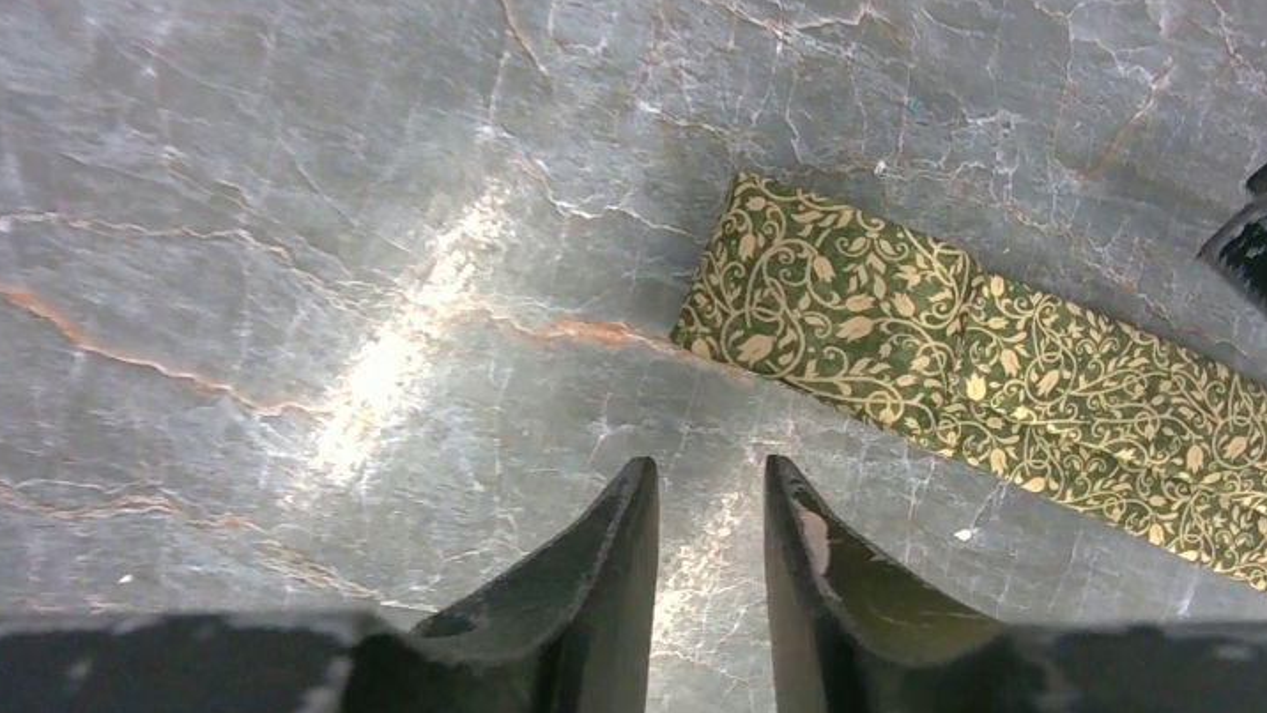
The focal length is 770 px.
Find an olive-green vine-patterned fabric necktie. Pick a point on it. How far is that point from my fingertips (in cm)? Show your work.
Where the fingertips would meet: pixel (707, 476), depth ≈ 14.9 cm
Olive-green vine-patterned fabric necktie: pixel (839, 303), depth ≈ 15.8 cm
Forward = object depth − fingertip depth = 15.8 − 14.9 = 0.9 cm
Right of the fingertips ≈ 2.7 cm
Down from the fingertips ≈ -3.5 cm
Straight-line distance = √(forward² + right² + down²) = √(0.9² + 2.7² + (-3.5)²) = 4.5 cm
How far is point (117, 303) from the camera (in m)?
0.176
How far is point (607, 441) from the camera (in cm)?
20.0
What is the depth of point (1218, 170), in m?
0.218
